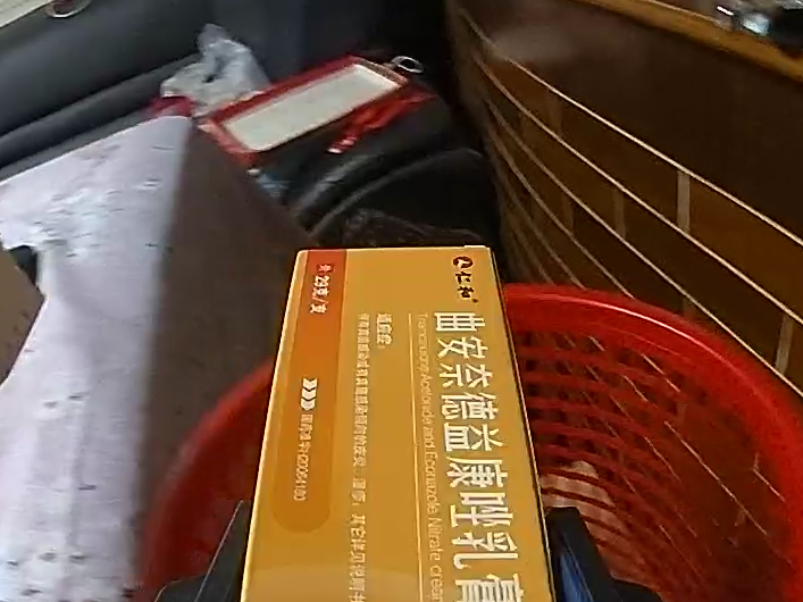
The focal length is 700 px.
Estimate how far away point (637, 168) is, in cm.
50.3
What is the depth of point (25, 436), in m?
0.320
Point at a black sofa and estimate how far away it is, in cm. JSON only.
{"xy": [75, 67], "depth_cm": 130.1}
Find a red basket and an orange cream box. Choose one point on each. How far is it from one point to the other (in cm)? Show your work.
Red basket: at (689, 452), depth ≈ 24.7 cm
Orange cream box: at (401, 483), depth ≈ 10.8 cm
Offset across the image ≈ 11.1 cm
Depth offset = 24.7 − 10.8 = 13.9 cm
Straight-line distance = √(offset across the image² + depth offset²) = √(11.1² + 13.9²) = 17.8 cm
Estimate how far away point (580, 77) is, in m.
0.528
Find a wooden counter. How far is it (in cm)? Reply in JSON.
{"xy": [758, 191], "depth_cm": 37.4}
